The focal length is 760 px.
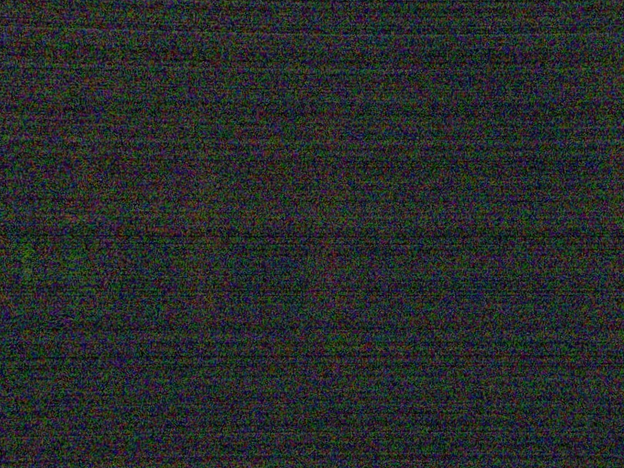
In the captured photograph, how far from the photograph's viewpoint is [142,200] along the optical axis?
27.4 meters

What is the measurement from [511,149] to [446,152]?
181cm

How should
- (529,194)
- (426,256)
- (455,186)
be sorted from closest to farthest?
(455,186), (529,194), (426,256)

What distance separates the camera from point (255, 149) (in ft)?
67.2

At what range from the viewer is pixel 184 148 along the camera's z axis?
20.2 m

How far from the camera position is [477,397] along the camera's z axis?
10.7 meters

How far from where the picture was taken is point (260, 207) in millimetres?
29632

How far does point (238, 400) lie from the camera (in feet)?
37.1

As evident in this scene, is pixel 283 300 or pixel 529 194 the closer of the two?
pixel 529 194

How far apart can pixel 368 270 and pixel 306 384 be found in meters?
42.2

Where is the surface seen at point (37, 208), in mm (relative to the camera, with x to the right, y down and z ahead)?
(-8741, -738, 26553)

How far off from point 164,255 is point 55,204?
95.4 feet

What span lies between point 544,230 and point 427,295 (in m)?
7.72

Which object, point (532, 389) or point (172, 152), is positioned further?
point (172, 152)

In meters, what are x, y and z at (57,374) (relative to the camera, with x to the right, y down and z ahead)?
(-5.13, 2.83, 16.40)

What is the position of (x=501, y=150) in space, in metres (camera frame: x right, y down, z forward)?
(5.29, -2.28, 20.90)

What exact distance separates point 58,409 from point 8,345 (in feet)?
50.2

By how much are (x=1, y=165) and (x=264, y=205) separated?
32.2 feet

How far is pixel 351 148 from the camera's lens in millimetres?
15115

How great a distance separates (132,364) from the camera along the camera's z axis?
18038mm

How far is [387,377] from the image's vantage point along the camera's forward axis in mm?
13972

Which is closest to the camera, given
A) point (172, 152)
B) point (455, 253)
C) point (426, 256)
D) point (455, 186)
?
point (172, 152)

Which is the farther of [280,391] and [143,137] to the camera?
[143,137]
